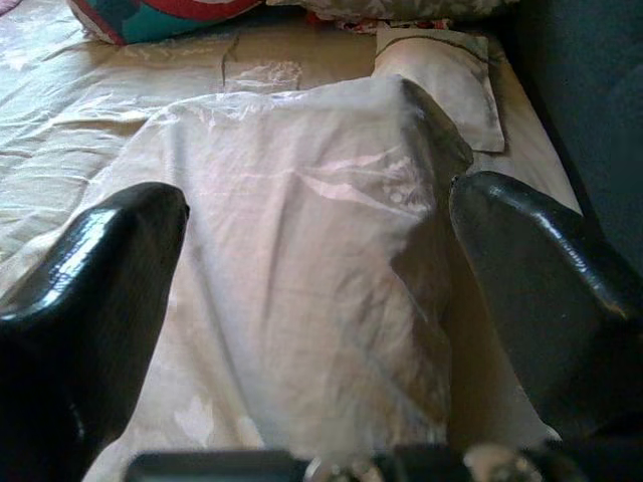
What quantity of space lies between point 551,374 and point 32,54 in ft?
3.667

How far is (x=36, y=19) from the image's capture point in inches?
38.79

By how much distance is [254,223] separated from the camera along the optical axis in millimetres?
324

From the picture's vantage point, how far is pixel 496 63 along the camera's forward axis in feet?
2.229

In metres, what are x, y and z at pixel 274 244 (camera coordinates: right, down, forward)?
(-0.034, 0.006, 0.303)

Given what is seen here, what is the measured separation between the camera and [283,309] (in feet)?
0.858

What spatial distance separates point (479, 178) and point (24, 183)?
69.6cm

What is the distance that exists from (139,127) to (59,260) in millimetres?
684

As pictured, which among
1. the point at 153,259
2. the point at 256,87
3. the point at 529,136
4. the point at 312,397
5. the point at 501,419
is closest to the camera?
the point at 153,259

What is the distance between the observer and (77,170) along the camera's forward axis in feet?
1.990

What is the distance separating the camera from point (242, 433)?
0.697ft

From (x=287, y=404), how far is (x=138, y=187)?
0.561 feet

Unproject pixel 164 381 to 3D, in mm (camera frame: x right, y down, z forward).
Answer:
(-94, 88, 242)

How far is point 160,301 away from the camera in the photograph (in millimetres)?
86

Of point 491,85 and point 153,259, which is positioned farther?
point 491,85

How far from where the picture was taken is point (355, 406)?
216 mm

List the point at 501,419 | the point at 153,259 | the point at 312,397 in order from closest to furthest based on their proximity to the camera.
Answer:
the point at 153,259
the point at 312,397
the point at 501,419

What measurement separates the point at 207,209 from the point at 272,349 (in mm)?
157

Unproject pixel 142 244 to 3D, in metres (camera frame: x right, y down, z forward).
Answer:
(-0.032, 0.001, 0.073)

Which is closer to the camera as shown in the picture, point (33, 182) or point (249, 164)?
point (249, 164)

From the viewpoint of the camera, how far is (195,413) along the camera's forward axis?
225mm

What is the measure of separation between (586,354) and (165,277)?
80mm

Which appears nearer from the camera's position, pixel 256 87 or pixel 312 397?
pixel 312 397
